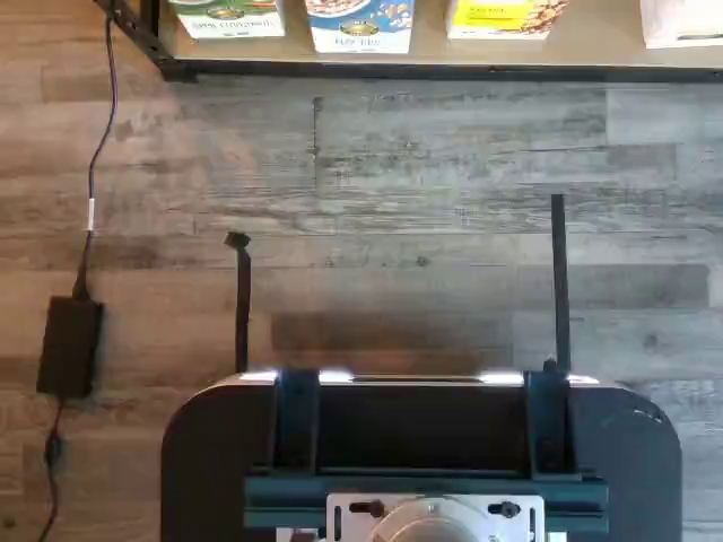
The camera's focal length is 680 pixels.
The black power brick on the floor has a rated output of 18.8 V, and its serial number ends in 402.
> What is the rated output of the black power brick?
The rated output of the black power brick is 18.8 V.
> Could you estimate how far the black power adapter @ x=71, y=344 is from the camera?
0.981 m
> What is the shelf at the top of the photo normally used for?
Storing or displaying items
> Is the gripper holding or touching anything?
No, the gripper does not appear to be holding or touching anything.
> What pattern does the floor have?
Wood-grain planks
